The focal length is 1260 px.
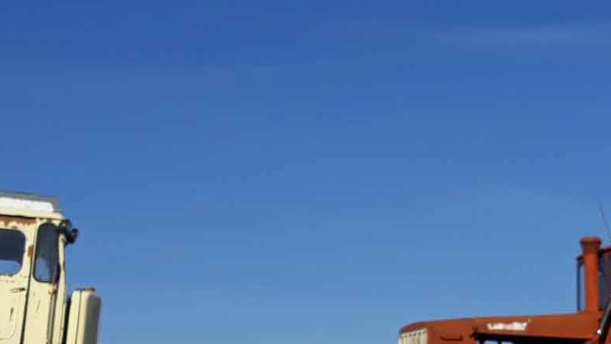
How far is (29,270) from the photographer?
522 inches

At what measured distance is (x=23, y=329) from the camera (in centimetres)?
1306

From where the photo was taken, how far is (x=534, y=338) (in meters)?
14.2

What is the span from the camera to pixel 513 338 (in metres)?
14.1

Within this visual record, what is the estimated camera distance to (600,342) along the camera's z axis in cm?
1396

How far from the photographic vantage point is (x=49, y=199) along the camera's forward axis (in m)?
13.7

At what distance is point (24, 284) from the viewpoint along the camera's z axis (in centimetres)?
1322

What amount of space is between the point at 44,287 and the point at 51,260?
0.31m

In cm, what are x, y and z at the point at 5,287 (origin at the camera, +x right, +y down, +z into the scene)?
(-307, 118, 1319)

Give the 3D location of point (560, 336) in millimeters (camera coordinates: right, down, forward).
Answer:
(2876, 1853, 14152)

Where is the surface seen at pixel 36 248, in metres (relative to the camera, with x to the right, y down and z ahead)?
(-2.80, 0.79, 13.37)

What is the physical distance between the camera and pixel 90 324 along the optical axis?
13.3m

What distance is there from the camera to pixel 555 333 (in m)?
14.1
